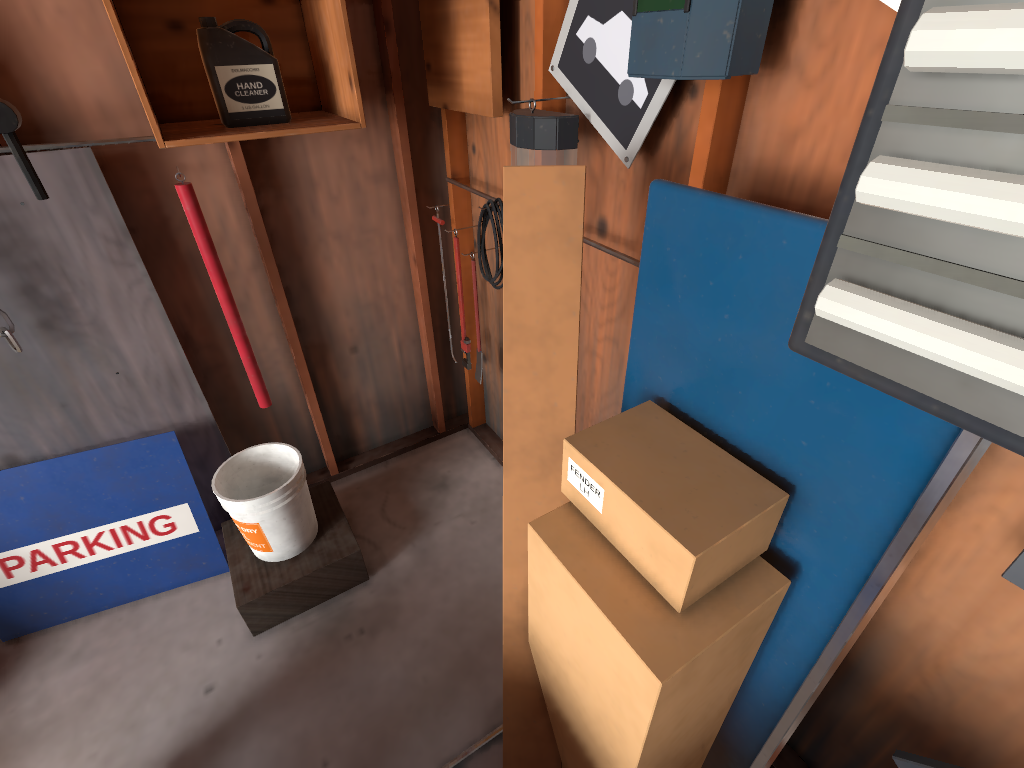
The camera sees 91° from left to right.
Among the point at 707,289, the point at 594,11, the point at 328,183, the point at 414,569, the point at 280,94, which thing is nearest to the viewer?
the point at 707,289

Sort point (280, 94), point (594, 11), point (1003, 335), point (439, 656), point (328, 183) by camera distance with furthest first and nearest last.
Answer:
1. point (328, 183)
2. point (439, 656)
3. point (280, 94)
4. point (594, 11)
5. point (1003, 335)

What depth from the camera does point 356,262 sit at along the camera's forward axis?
2211 millimetres

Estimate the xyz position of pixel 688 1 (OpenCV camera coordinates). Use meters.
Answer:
(0.284, -0.616, 0.807)

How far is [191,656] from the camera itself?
73.54 inches

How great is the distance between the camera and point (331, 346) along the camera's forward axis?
2335mm

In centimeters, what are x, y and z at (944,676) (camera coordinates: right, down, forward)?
(92.4, 62.5, 107.1)

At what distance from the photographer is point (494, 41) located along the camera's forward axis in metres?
1.52

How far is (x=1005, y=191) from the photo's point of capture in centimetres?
35.4

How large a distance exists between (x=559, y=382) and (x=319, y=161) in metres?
1.53

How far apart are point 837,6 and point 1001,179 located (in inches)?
29.02

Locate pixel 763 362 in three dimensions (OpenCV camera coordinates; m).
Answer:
(0.402, -0.034, 0.800)

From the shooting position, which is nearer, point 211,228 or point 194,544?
point 211,228

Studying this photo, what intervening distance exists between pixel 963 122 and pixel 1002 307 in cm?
14.8

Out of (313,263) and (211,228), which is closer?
(211,228)

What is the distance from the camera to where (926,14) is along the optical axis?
1.187 feet

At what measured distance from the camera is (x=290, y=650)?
1878 mm

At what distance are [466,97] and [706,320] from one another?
131.6cm

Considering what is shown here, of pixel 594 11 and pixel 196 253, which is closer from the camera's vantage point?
pixel 594 11

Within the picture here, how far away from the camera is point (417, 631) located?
192.8 cm

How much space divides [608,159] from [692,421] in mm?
845

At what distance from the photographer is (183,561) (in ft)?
6.83

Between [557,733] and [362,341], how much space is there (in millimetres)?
1794
